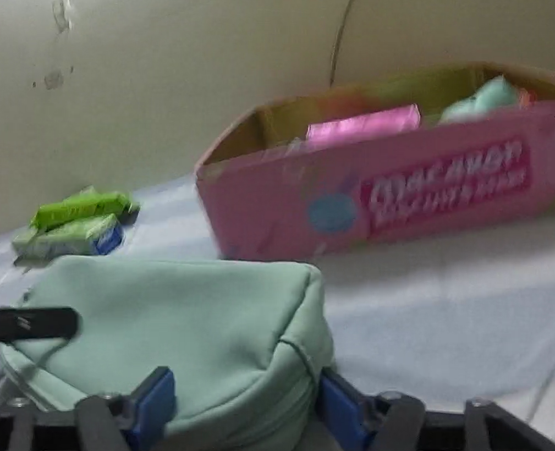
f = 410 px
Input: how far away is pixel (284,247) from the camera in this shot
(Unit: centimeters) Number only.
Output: 24.9
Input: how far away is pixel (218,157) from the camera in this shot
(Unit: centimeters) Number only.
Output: 30.6
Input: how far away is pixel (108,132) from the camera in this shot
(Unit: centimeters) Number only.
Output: 55.6
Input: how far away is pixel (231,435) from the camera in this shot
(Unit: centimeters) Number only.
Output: 10.5
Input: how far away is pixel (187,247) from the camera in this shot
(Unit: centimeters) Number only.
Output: 32.1
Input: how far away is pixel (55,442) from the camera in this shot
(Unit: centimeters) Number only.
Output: 7.2
